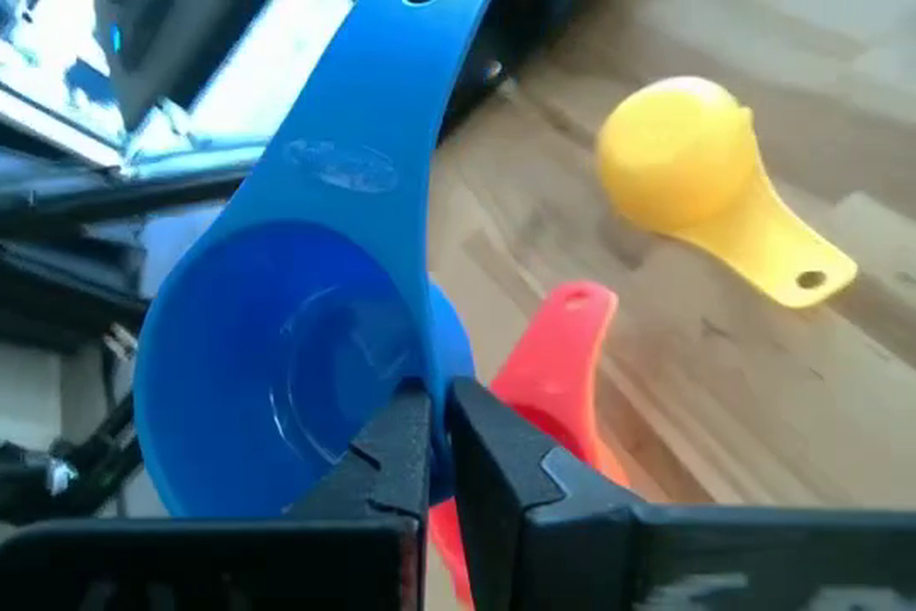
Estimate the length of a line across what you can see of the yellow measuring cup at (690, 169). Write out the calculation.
Real size: about 12.2 cm
Edges: (636, 91), (782, 302)
Size in the image = sqrt((782 - 636)^2 + (302 - 91)^2) = 257 px
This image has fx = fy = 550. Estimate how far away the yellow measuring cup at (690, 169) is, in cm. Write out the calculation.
Depth = focal length * real size / size in the image = 550 * 12.2 / 257 = 26.1 cm
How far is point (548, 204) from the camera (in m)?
0.334
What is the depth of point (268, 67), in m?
0.645
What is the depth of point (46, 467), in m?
0.529
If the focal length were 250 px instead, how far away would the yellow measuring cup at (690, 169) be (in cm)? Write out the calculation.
Depth = focal length * real size / size in the image = 250 * 12.2 / 257 = 11.9 cm
